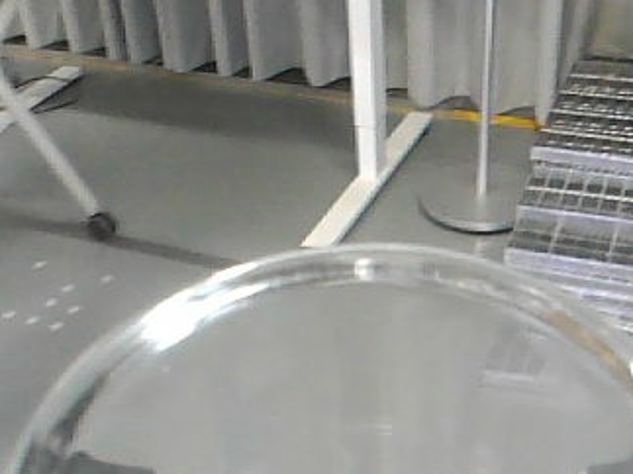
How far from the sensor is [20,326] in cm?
184.4

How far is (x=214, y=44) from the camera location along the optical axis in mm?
2760

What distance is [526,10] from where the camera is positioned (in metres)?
2.325

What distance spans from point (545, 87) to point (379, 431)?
7.624ft

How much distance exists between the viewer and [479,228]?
6.587 feet

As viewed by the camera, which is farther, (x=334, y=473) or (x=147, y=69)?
(x=147, y=69)

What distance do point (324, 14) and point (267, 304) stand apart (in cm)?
249.5

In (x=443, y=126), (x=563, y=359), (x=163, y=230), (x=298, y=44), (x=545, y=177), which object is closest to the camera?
(x=563, y=359)

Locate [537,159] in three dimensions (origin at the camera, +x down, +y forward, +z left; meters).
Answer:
(-0.151, 1.864, -0.430)

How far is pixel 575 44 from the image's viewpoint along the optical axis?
2350mm

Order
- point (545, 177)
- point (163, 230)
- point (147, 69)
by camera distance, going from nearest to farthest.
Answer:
point (545, 177) → point (163, 230) → point (147, 69)

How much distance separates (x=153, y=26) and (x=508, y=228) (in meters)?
1.318

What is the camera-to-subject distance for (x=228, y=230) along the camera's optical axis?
6.854 feet

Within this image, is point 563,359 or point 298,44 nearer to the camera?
point 563,359

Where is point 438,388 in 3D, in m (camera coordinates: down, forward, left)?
(0.019, 0.122, -0.016)

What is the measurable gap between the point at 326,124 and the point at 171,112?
430 mm

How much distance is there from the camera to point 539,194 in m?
1.827

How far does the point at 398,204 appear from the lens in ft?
7.003

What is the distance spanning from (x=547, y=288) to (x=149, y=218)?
81.65 inches

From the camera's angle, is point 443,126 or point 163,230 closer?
point 163,230

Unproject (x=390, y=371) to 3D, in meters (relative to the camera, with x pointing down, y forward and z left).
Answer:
(0.017, 0.124, -0.010)

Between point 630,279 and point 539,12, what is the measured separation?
878 mm

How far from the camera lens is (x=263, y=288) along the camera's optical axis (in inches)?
4.71
